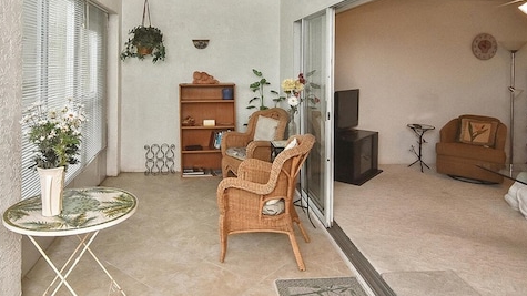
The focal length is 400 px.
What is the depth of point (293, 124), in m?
4.855
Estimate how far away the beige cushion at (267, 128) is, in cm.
488.3
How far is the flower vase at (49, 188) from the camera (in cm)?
217.4
